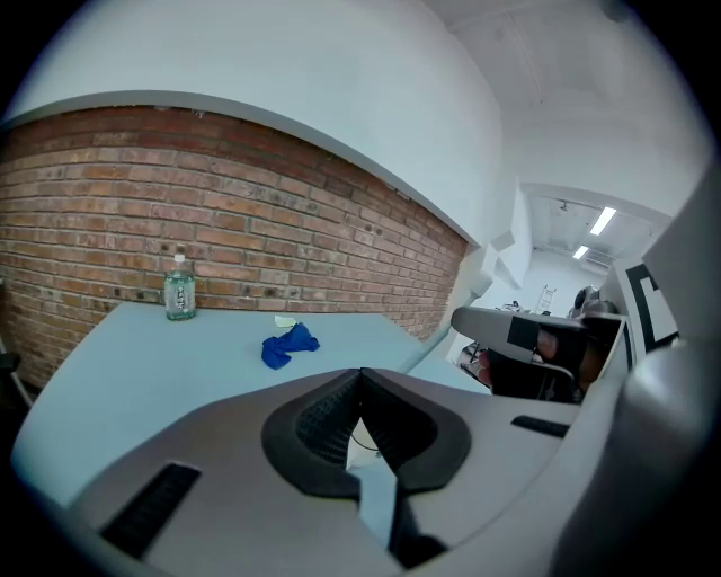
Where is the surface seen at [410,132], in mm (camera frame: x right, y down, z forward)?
(229, -702, 594)

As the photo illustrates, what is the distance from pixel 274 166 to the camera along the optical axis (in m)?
0.50

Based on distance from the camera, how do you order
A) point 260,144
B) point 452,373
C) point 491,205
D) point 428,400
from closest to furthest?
point 428,400
point 260,144
point 452,373
point 491,205

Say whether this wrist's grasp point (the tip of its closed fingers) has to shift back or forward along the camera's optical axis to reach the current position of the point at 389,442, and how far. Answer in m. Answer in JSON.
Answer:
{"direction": "back", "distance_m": 0.035}

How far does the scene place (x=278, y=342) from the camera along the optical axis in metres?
0.46

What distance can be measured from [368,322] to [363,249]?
1.222 ft

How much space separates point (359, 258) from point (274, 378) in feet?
2.10

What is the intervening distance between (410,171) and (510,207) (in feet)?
3.96

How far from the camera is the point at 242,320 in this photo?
21.46 inches

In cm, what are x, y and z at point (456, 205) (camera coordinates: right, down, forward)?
(62.0, -52.5, 94.3)

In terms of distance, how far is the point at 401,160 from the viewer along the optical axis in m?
0.62

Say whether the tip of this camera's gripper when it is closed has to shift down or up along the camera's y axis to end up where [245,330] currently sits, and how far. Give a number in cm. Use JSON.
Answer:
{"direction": "down", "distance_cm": 9.1}

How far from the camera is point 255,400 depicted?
0.204 ft

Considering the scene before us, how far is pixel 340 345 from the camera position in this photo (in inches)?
23.42

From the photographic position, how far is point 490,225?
1291 millimetres

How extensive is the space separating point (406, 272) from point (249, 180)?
3.122 feet

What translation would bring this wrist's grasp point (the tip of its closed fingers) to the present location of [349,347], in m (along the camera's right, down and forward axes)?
(-0.044, 0.164, 0.484)

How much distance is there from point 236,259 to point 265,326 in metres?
0.27

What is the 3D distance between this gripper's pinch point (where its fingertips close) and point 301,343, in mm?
440

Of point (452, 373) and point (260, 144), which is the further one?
point (452, 373)

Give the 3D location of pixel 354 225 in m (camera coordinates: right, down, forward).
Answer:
(-0.026, -0.287, 0.765)

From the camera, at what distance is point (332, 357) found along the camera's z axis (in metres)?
0.51

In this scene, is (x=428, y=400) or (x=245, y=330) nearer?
(x=428, y=400)

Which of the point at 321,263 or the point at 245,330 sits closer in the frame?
the point at 245,330

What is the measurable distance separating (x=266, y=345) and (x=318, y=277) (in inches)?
15.39

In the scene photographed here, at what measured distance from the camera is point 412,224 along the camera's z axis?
972 mm

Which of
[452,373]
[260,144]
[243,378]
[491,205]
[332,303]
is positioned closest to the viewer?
[243,378]
